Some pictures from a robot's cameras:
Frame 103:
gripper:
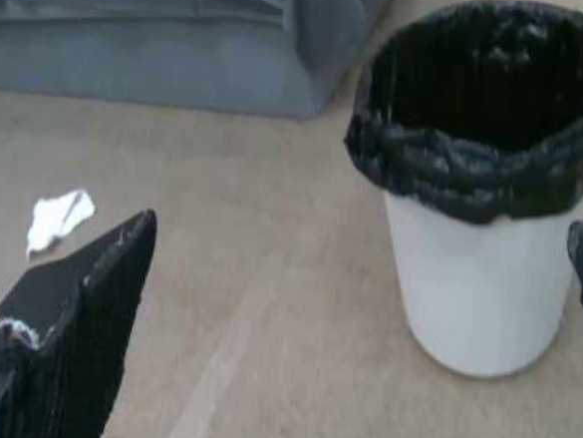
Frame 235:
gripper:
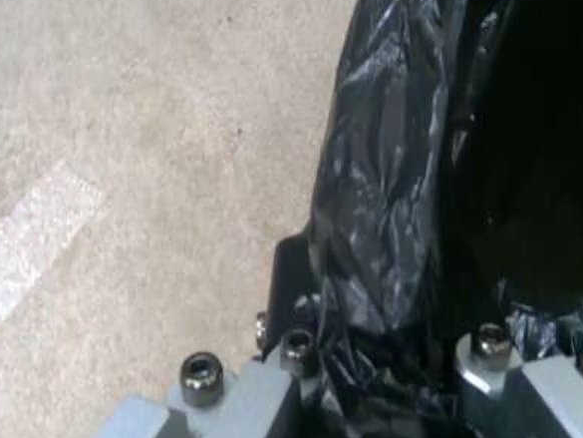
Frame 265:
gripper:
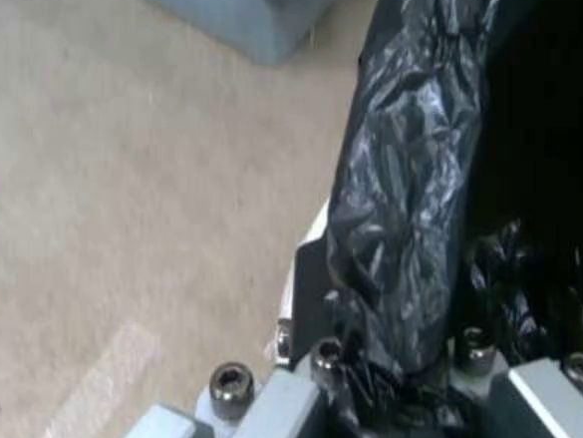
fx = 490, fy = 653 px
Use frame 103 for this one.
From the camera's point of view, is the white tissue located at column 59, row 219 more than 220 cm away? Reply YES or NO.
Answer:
NO.
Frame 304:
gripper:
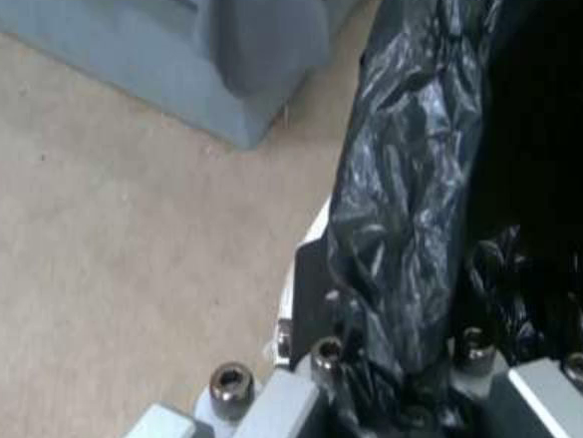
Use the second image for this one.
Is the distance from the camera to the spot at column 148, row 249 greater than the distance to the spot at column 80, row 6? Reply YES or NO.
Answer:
NO.
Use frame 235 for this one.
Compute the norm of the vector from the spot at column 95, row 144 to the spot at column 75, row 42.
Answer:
6.5 cm.
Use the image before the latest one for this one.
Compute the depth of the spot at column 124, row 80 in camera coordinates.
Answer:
71.9 cm.
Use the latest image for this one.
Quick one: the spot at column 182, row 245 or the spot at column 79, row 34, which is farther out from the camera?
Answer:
The spot at column 79, row 34.
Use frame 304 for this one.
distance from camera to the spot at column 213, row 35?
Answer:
54.2 cm.
